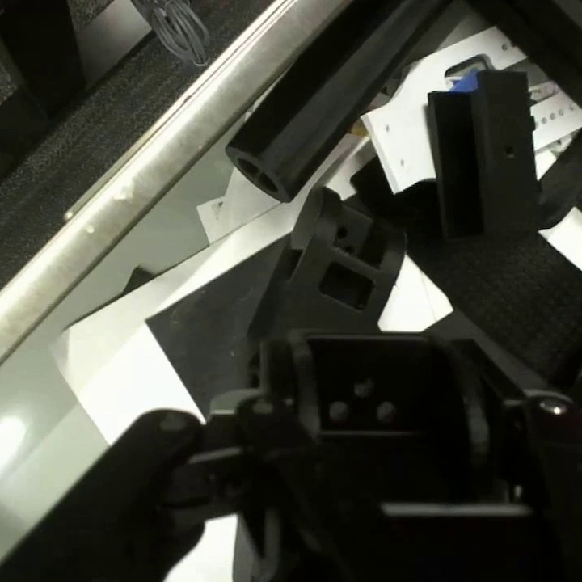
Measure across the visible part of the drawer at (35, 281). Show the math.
True size ~ 1.7 cm
Endpoints: (22, 269), (58, 303)
Size in the image = sqrt((58 - 22)**2 + (303 - 269)**2) = 50 px
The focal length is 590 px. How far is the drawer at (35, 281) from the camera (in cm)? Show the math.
Depth = focal length * true size / size in the image = 590 * 1.7 / 50 = 20.1 cm
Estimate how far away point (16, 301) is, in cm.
20.9
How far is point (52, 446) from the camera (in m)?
0.286
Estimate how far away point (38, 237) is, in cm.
93.2
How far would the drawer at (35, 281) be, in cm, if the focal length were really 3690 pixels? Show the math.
Depth = focal length * true size / size in the image = 3690 * 1.7 / 50 = 125.5 cm
